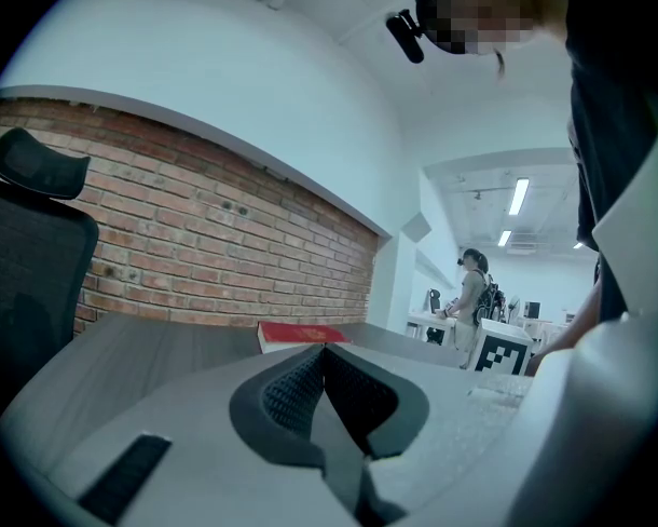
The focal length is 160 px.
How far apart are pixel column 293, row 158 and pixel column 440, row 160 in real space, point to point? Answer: 1350 mm
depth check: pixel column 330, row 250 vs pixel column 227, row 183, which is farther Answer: pixel column 330, row 250
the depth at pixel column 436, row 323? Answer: 1470 mm
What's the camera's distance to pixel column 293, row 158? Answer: 633 mm
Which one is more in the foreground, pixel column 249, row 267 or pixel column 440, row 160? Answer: pixel column 249, row 267
